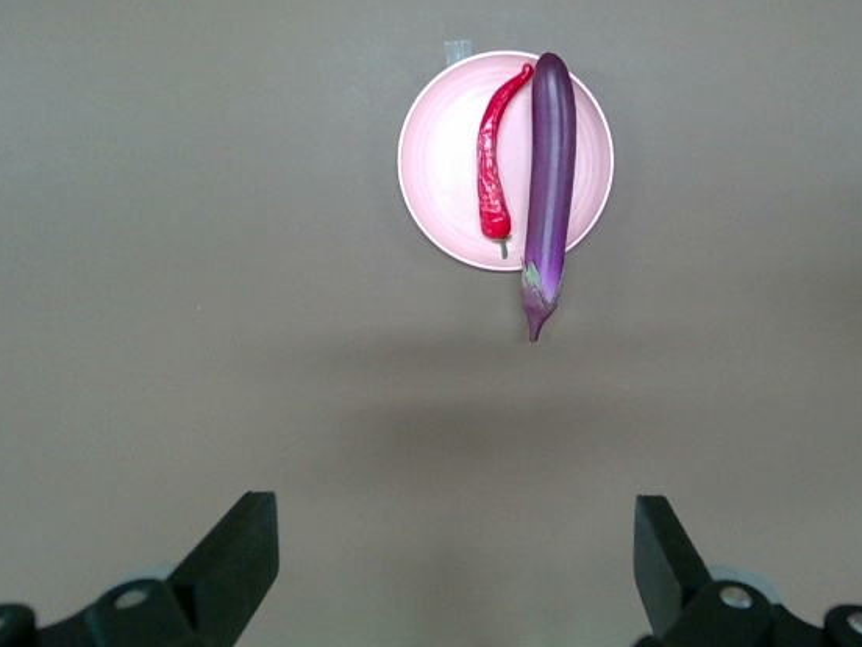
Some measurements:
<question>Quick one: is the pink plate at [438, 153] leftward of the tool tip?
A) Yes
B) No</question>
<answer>A</answer>
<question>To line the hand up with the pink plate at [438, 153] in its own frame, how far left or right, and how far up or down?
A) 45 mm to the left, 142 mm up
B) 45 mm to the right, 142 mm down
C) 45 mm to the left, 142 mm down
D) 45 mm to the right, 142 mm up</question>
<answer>A</answer>
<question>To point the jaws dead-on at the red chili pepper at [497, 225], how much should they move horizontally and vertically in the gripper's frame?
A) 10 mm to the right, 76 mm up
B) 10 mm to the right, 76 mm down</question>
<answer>A</answer>
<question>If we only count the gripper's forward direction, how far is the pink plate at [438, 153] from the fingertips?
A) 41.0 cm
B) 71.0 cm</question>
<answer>A</answer>
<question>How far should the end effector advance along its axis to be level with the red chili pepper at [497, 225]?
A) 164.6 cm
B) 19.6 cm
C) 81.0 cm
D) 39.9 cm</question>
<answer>D</answer>
